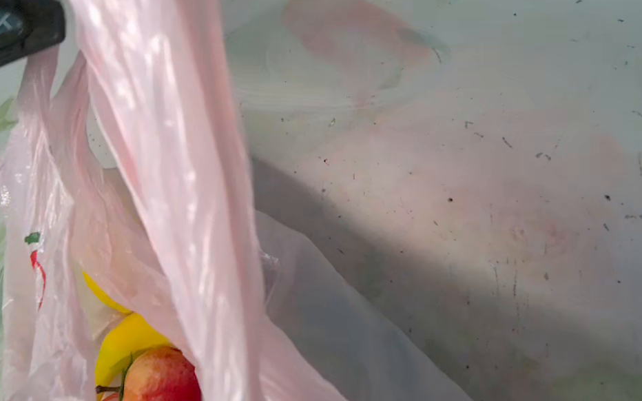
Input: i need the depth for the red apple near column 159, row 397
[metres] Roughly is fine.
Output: 0.27 metres, roughly.
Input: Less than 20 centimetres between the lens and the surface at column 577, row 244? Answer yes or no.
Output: no
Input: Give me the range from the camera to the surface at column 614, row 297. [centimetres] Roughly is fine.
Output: It's 32 centimetres away.
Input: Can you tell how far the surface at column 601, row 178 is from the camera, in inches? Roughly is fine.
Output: About 14 inches from the camera.
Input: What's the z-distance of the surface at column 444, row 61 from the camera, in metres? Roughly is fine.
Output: The surface at column 444, row 61 sits about 0.42 metres away.
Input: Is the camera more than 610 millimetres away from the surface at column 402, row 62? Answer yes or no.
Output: no
